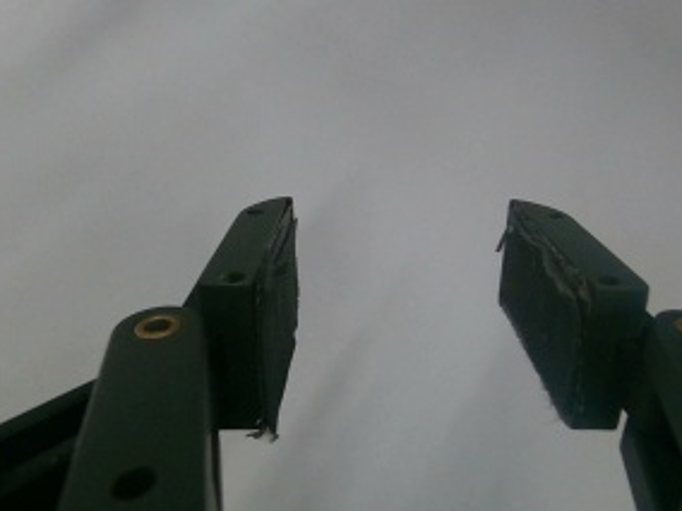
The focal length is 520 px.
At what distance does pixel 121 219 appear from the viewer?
0.595 ft

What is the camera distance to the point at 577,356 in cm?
7.8

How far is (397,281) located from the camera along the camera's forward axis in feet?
0.603

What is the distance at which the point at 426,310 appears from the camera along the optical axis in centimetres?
18.1

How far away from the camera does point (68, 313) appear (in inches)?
6.63

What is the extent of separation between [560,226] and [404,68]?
0.144m

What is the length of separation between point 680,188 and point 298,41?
173 mm

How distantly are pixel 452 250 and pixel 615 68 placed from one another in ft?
0.420

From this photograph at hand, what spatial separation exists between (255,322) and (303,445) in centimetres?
9.4

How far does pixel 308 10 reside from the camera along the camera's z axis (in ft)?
0.735

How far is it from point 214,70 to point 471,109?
0.346 feet

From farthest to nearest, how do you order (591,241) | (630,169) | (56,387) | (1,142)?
(630,169) > (1,142) > (56,387) > (591,241)

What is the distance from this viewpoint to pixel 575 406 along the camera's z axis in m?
0.081

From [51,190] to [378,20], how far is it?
5.81 inches

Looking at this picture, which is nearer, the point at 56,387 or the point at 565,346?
the point at 565,346

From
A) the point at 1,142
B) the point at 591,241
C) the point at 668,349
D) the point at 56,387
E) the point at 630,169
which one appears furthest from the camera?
the point at 630,169

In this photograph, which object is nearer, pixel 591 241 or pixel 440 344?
pixel 591 241

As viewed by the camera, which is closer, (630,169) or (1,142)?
(1,142)

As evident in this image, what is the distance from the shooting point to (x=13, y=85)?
0.643 feet

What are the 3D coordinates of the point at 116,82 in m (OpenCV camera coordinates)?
(-0.085, -0.066, 0.201)

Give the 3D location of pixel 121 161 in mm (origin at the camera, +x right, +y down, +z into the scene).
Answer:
(-78, -33, 189)

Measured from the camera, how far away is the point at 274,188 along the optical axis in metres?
0.192

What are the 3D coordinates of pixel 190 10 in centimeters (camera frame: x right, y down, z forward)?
(-6.2, -10.1, 21.7)
